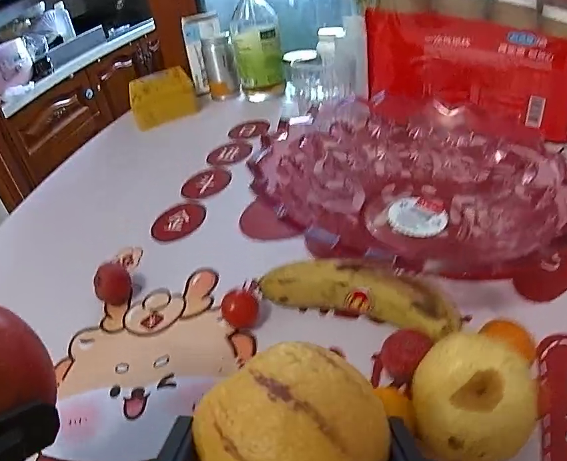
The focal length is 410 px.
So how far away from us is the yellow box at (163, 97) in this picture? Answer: I'd say 60.3cm.
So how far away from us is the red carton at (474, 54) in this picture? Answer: I'd say 41.7cm.
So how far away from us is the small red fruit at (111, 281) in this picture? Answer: I'd say 30.7cm.
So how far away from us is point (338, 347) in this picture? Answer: I'd say 26.1cm.
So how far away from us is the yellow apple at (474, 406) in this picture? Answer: I'd say 16.6cm.
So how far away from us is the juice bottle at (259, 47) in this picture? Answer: I'd say 57.6cm.
